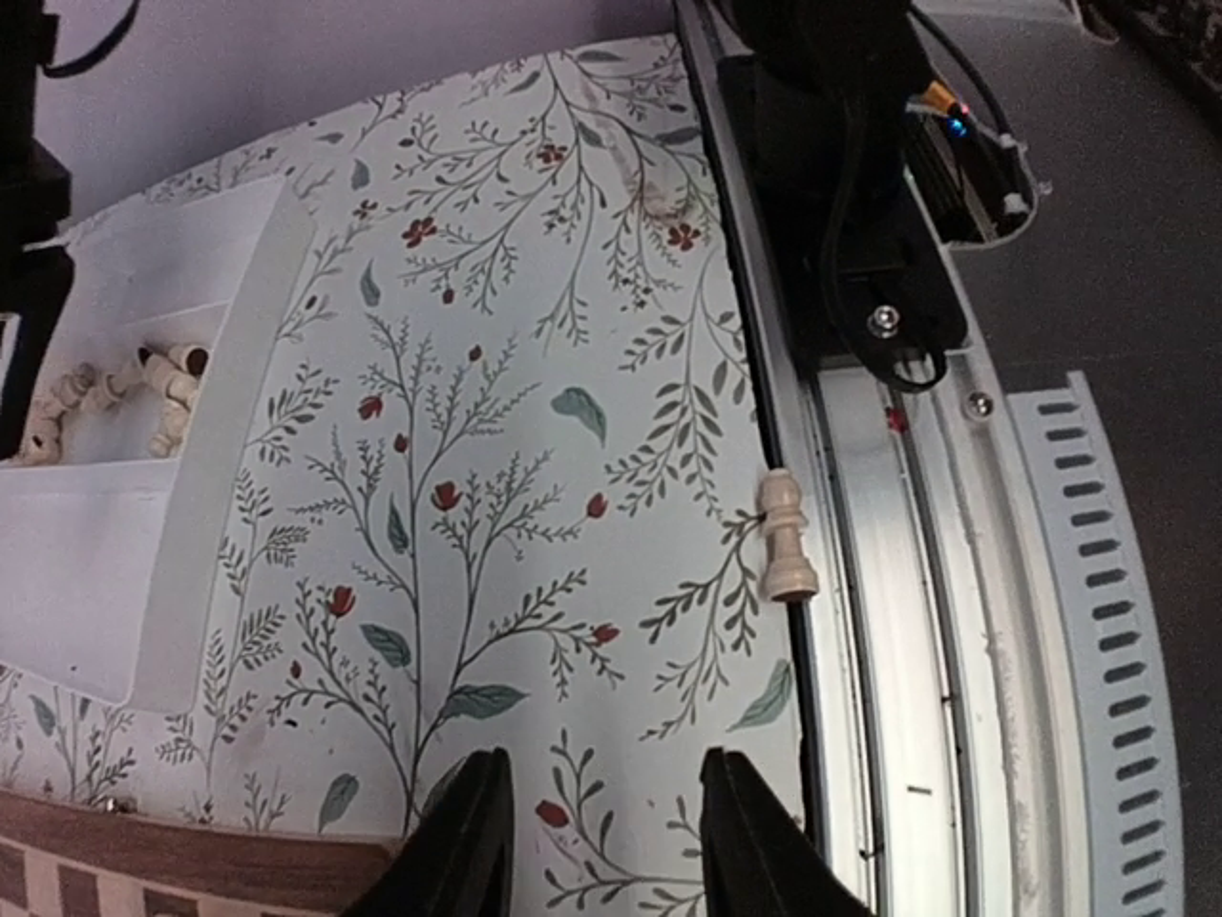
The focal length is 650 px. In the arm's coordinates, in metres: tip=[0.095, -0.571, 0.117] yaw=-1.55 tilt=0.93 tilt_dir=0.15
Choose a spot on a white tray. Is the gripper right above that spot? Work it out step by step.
White tray: at (111, 533)
Where the gripper would land: (666, 767)
Gap right in the picture ≈ -0.265 m
Gap up in the picture ≈ 0.085 m
Picture right, in the arm's axes = (cos(yaw), sin(yaw)) = (cos(-1.55), sin(-1.55)) = (0.021, -1.000)
Picture up, in the arm's axes = (-sin(yaw), cos(yaw)) = (1.000, 0.021)
Move = gap right * picture right + gap up * picture up = -0.265 * (0.021, -1.000) + 0.085 * (1.000, 0.021) = (0.079, 0.267) m
Goal = tip + move = (0.095, -0.571) + (0.079, 0.267) = (0.174, -0.304) m
Distance to move = sqrt(0.079^2 + 0.267^2) = 0.278 m
Lined up (within 0.02 m)? 0.278 >= 0.02, so no
